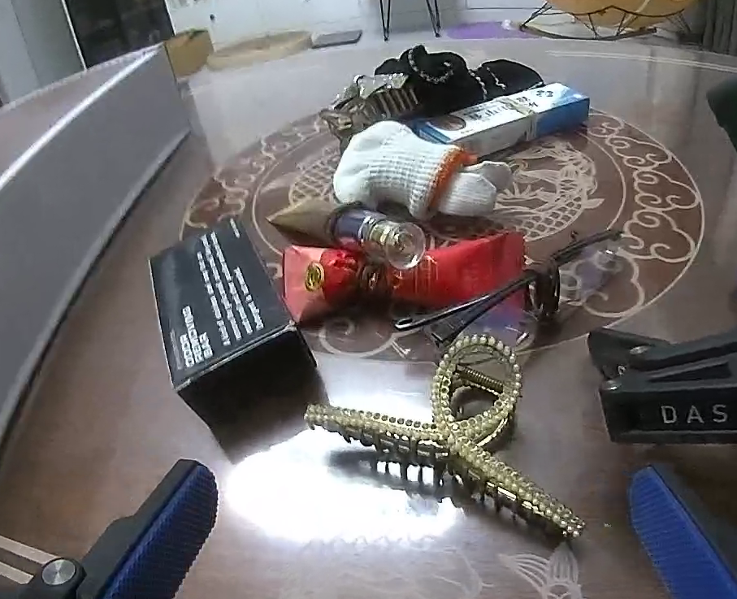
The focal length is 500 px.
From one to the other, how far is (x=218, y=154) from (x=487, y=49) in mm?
362

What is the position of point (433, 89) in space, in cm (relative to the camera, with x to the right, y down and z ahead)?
(4.6, -15.8, 35.1)

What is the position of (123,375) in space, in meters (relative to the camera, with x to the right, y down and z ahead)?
(-0.141, 0.041, 0.259)

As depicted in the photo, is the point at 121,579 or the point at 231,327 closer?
the point at 121,579

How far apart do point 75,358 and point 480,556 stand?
26.1 centimetres

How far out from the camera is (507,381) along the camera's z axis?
181 mm

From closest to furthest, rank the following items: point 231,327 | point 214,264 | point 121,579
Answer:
point 121,579, point 231,327, point 214,264

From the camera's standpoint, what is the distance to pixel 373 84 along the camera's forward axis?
13.91 inches

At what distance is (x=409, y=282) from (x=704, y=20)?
9.491 ft

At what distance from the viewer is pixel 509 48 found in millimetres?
560

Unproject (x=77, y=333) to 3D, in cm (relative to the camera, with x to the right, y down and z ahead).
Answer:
(-19.6, 2.0, 29.4)

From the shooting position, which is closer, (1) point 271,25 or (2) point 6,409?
(2) point 6,409

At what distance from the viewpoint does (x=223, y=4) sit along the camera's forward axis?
2.759 meters

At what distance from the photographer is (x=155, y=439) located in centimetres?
22.3

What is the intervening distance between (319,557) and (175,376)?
0.314ft

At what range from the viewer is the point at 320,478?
19.7 centimetres

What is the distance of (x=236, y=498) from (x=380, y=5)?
9.844 ft

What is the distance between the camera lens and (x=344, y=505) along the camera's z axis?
18.5 cm

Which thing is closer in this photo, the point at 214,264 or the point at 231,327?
the point at 231,327

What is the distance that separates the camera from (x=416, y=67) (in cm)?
33.6

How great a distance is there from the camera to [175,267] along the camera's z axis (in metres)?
0.258

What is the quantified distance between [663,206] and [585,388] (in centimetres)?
16.6

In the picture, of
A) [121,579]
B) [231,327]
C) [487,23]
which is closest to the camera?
[121,579]
